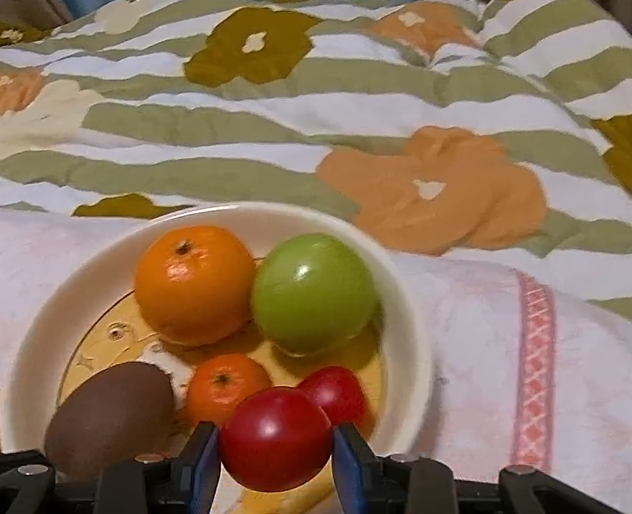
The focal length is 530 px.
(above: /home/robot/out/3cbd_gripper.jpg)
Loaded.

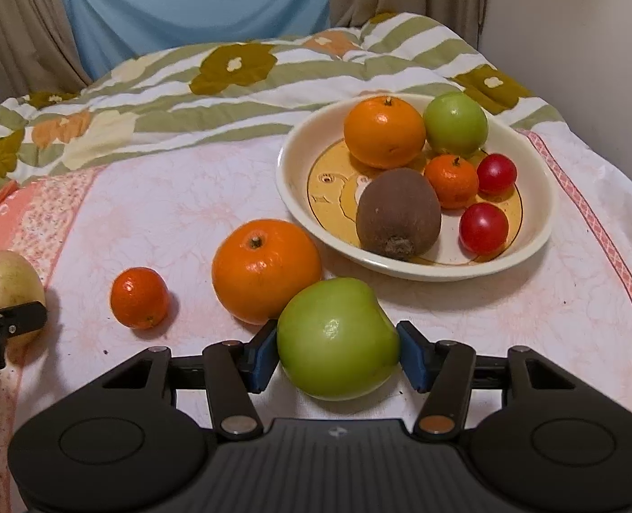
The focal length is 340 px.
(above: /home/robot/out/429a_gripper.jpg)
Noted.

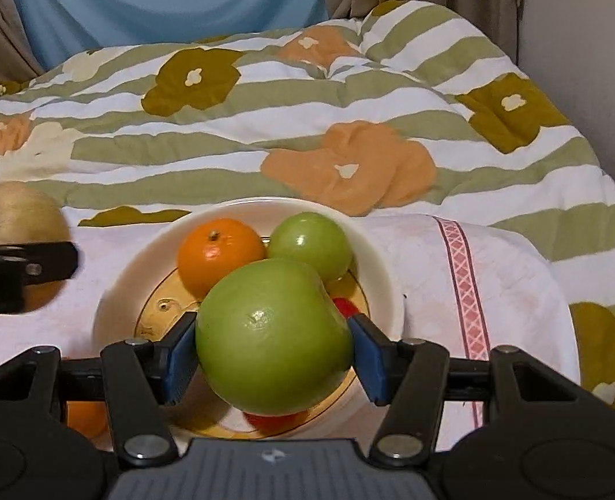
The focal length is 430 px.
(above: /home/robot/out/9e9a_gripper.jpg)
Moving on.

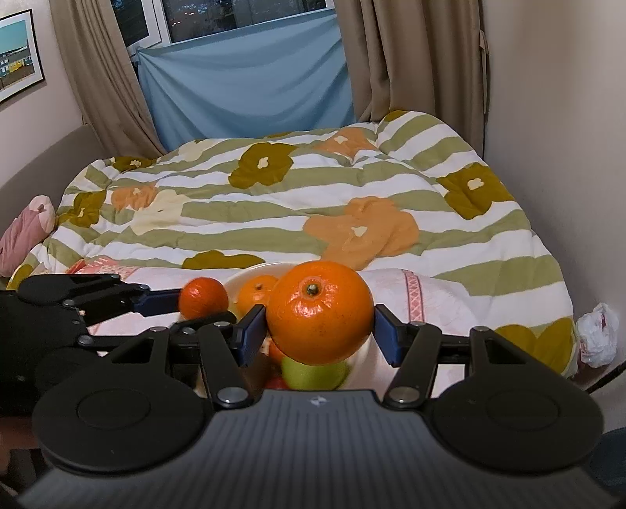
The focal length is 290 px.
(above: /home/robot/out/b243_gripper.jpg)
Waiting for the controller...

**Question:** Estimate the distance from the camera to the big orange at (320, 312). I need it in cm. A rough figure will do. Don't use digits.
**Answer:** Twelve centimetres.

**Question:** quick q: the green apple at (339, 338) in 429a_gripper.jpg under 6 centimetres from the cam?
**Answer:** No.

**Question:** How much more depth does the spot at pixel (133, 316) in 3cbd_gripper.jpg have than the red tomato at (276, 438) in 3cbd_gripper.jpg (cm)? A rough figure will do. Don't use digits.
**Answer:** Fifteen centimetres.

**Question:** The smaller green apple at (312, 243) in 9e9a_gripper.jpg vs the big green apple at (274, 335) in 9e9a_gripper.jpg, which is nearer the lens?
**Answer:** The big green apple.

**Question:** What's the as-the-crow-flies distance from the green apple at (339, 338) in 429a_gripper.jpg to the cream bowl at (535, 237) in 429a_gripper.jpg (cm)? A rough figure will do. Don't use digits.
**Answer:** Fourteen centimetres.

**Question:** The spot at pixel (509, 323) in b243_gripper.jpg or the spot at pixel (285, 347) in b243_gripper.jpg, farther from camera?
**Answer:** The spot at pixel (509, 323) in b243_gripper.jpg.

